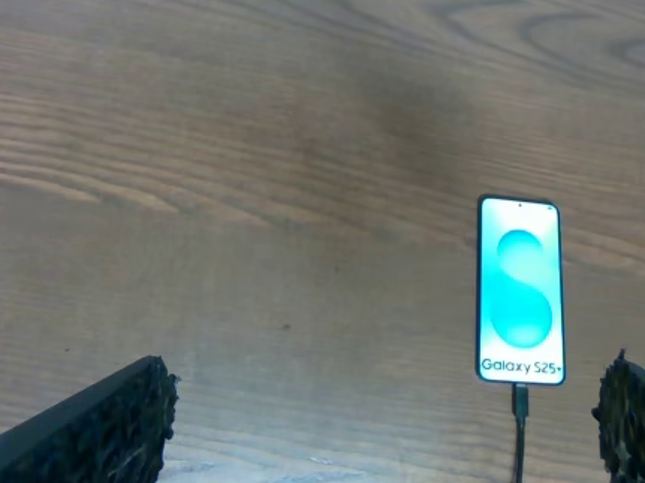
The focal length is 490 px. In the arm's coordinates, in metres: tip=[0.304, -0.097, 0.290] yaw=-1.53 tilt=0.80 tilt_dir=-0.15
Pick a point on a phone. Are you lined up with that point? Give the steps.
Phone: at (523, 356)
Going straight down, the gripper lands at: (313, 381)
Gap right in the picture ~ 0.169 m
Gap up in the picture ~ 0.021 m
Picture right, in the arm's axes = (cos(yaw), sin(yaw)) = (cos(-1.53), sin(-1.53)) = (0.041, -0.999)
Picture up, in the arm's axes = (-sin(yaw), cos(yaw)) = (0.999, 0.041)
Move = gap right * picture right + gap up * picture up = 0.169 * (0.041, -0.999) + 0.021 * (0.999, 0.041) = (0.028, -0.168) m
New position = tip + move = (0.304, -0.097) + (0.028, -0.168) = (0.332, -0.265) m
Length of the move = sqrt(0.028**2 + (-0.168)**2) = 0.170 m
Lined up (within 0.02 m)? 0.170 >= 0.02, so no
